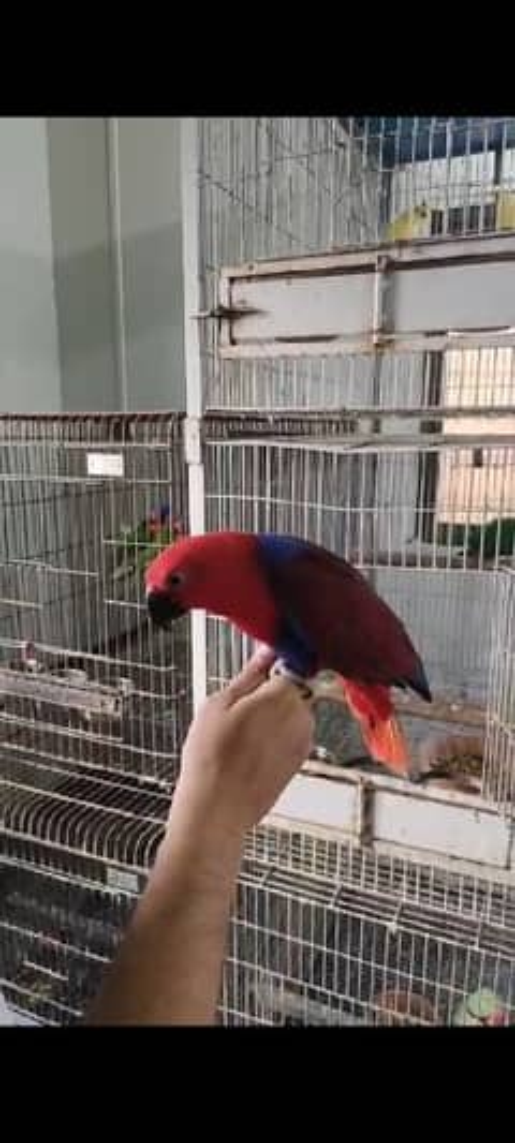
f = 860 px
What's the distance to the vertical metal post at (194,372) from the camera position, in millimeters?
Roughly 1175 millimeters.

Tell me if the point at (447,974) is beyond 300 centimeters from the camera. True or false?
False.

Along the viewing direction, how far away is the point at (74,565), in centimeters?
Maybe 160.6 centimeters.

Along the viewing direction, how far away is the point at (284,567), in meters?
The point at (284,567) sits about 0.894 meters away.

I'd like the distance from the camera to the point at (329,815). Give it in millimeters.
1191 millimeters from the camera.

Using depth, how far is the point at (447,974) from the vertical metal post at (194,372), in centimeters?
Straight line: 101.7 centimeters.

